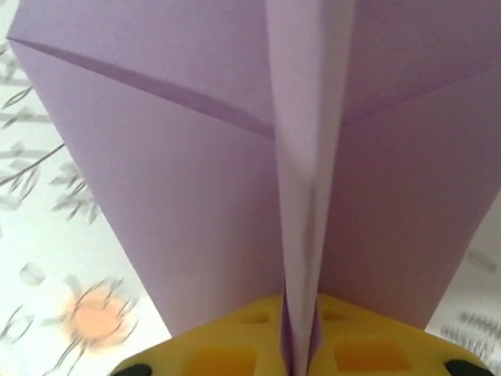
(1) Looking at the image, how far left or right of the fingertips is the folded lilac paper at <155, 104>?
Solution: left by 27 mm
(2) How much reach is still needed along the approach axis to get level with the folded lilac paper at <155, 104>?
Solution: about 10 mm
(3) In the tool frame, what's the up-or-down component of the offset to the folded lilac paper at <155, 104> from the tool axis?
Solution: up by 44 mm
